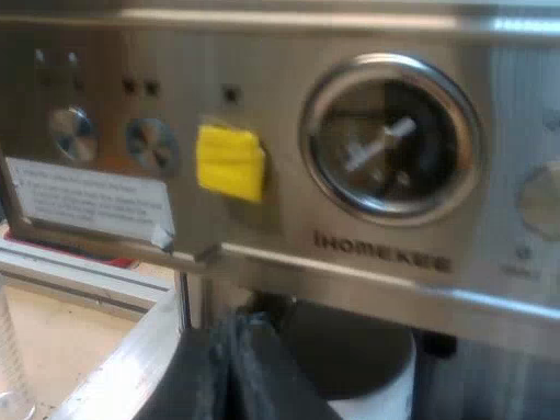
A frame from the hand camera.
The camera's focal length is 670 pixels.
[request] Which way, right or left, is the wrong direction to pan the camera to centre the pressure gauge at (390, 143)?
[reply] Left.
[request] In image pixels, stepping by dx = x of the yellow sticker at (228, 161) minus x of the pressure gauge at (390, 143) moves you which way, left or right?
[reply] Left.
